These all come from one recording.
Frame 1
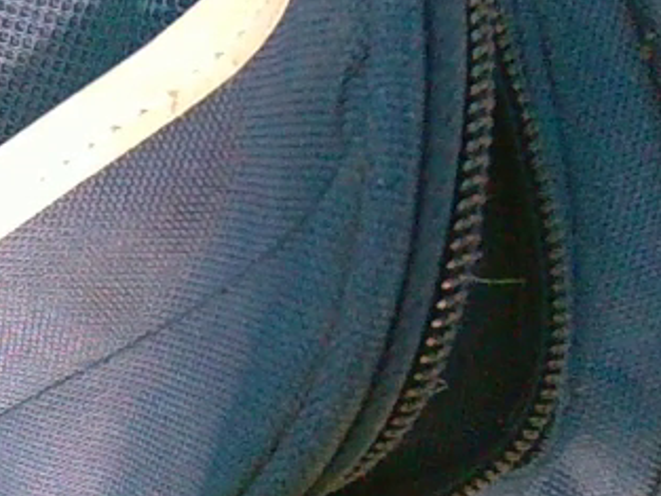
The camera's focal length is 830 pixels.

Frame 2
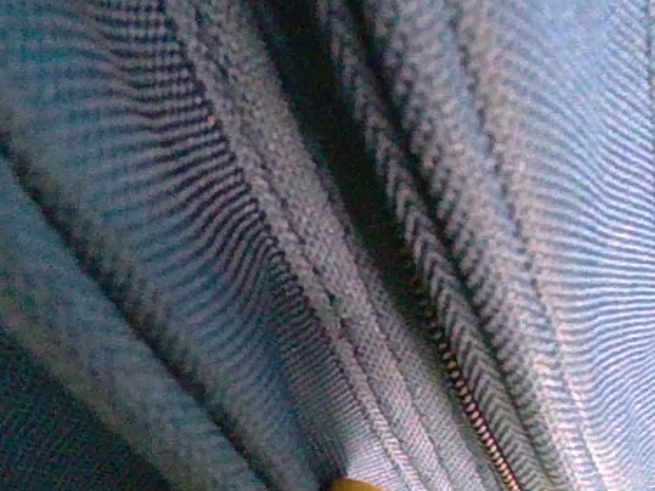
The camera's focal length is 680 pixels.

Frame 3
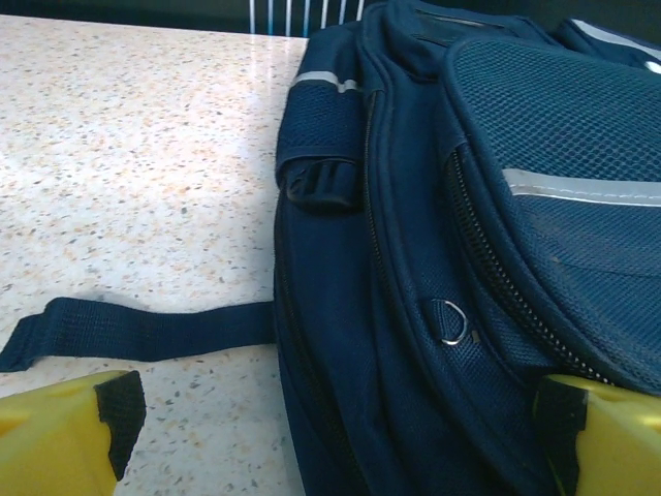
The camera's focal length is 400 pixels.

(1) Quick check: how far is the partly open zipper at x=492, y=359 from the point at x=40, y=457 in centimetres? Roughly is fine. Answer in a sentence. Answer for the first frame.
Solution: The distance of the partly open zipper at x=492, y=359 from the point at x=40, y=457 is about 7 centimetres.
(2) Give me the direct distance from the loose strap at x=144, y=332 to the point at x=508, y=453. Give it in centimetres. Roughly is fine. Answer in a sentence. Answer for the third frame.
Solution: The segment joining the loose strap at x=144, y=332 and the point at x=508, y=453 has a length of 16 centimetres.
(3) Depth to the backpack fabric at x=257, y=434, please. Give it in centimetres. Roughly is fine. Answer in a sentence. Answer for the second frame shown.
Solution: The backpack fabric at x=257, y=434 is at a depth of 7 centimetres.
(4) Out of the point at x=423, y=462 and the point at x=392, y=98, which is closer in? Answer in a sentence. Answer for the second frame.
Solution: The point at x=423, y=462 and the point at x=392, y=98 differ in depth, and the closer of them is the point at x=392, y=98.
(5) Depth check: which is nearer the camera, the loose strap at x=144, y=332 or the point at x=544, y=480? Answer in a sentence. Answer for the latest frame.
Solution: Weighing the loose strap at x=144, y=332 against the point at x=544, y=480 for camera distance, the nearer is the point at x=544, y=480.
